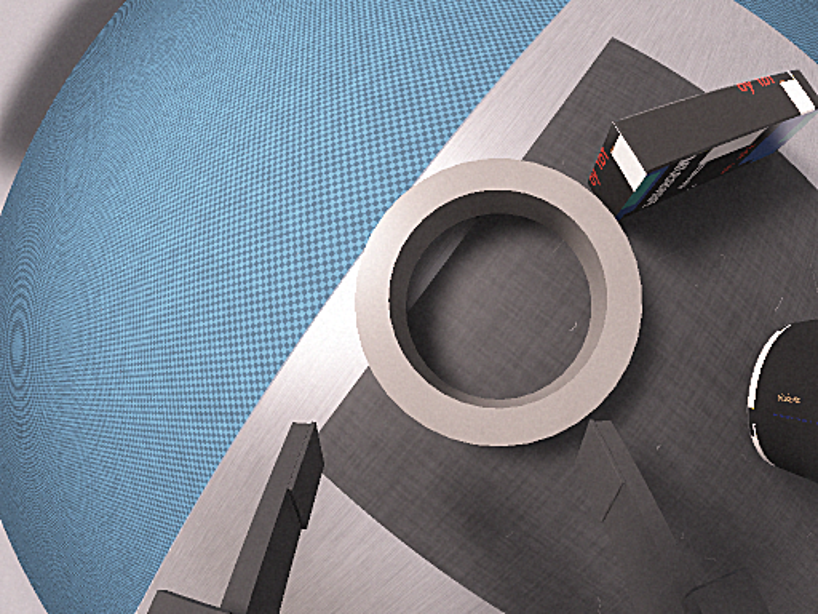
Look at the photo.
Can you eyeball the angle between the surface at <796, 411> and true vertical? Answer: 0 deg
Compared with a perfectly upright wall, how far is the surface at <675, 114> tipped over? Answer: 90 deg
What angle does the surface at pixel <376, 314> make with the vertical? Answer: 90 deg
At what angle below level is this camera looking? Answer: 74 deg
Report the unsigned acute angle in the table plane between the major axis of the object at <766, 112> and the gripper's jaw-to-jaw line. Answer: 22 deg
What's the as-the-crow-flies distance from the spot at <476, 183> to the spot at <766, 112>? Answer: 12 cm
